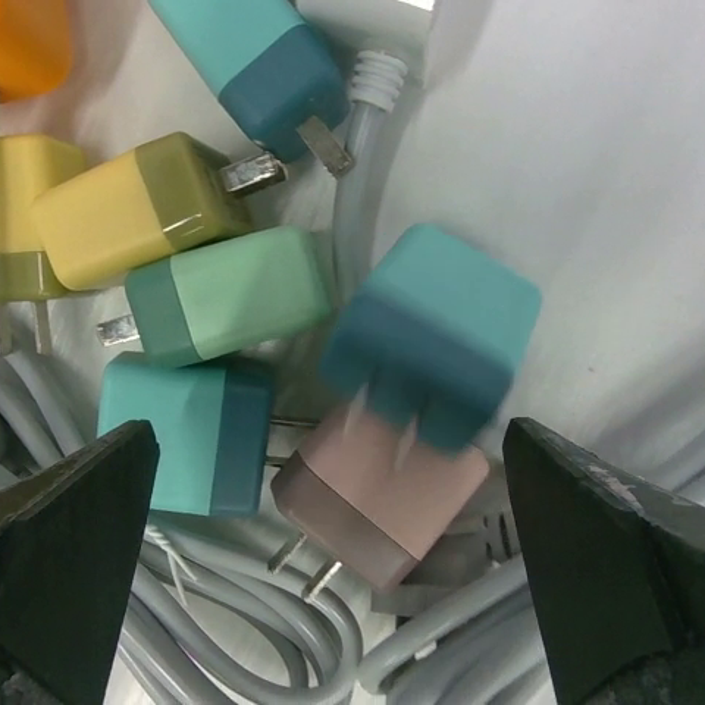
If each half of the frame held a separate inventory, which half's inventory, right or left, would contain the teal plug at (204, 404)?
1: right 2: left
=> 2: left
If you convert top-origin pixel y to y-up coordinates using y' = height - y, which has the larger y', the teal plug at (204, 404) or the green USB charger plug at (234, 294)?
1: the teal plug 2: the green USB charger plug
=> 2: the green USB charger plug
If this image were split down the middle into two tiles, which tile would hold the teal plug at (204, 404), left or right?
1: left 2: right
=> 1: left
